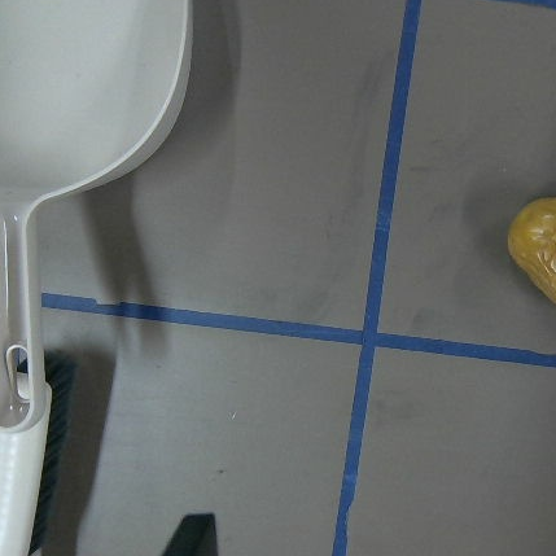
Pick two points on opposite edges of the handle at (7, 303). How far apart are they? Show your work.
True span ~ 12.7 cm
Opposite edges: (2, 205), (15, 430)
Span in the image = sqrt((15 - 2)**2 + (430 - 205)**2) = 225 px
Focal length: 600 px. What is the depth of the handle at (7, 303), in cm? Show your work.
Depth = focal length * true span / span in the image = 600 * 12.7 / 225 = 33.9 cm
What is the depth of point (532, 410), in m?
0.43
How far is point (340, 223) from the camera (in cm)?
41.0
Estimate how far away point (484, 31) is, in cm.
39.6
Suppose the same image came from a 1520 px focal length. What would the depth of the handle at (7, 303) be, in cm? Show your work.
Depth = focal length * true span / span in the image = 1520 * 12.7 / 225 = 85.8 cm
